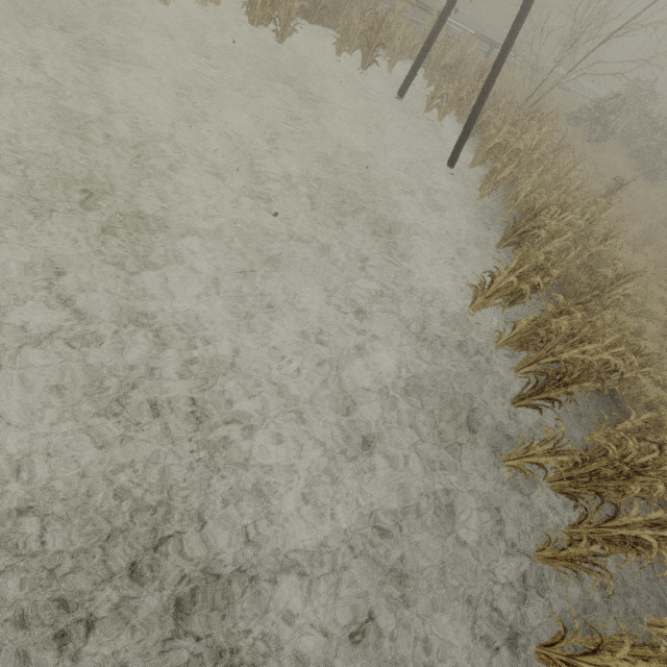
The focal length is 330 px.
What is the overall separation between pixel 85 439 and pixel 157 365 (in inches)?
44.9

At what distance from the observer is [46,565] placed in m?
3.20

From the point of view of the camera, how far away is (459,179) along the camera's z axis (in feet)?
35.3

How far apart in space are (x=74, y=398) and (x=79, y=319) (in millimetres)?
1118

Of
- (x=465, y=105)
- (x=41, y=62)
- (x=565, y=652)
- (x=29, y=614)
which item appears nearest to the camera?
(x=29, y=614)

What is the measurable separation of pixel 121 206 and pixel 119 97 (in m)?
3.23

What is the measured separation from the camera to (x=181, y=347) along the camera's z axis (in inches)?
187

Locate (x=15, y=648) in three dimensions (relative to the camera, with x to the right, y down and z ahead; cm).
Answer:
(-276, 273, 289)

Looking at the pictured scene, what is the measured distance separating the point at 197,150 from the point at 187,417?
5.70 m

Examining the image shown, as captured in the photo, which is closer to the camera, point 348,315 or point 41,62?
point 348,315

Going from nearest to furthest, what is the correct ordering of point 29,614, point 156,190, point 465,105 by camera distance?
1. point 29,614
2. point 156,190
3. point 465,105

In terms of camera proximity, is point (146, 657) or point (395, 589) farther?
point (395, 589)

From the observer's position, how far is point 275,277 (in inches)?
237

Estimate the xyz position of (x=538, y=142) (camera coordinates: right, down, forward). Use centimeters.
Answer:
(633, -591, 1030)

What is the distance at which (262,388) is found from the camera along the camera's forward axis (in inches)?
192

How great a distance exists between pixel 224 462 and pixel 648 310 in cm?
1277

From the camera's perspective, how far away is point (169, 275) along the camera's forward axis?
5270mm

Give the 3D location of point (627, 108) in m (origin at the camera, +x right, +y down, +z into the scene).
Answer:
(16.15, -12.32, 18.30)

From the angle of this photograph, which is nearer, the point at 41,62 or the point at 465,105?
the point at 41,62

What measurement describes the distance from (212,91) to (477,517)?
10.8m

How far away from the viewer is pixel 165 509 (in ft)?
12.3

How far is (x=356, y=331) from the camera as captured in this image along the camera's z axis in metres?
6.05
